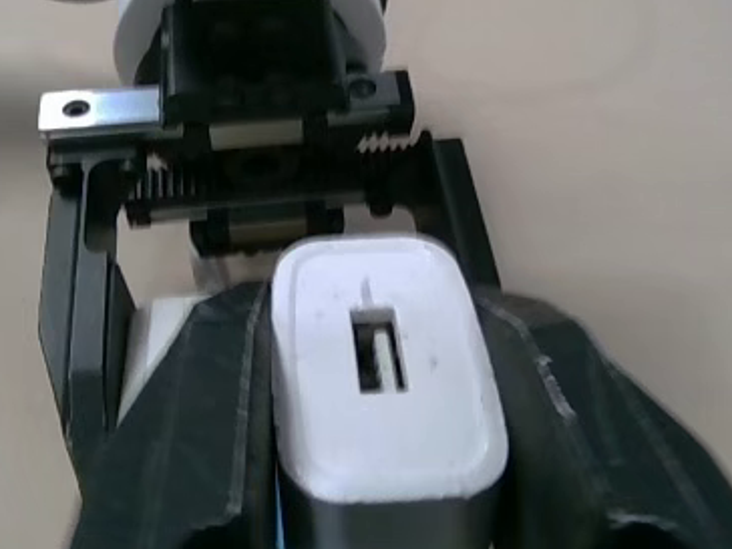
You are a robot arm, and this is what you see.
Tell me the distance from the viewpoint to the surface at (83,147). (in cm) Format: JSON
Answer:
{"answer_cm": 15.2}
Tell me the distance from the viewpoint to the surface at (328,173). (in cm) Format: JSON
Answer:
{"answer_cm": 16.9}
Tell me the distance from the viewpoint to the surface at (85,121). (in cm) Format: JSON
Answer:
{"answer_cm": 15.0}
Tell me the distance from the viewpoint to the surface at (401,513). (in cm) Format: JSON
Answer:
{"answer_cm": 7.2}
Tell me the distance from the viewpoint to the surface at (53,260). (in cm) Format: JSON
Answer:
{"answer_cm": 14.4}
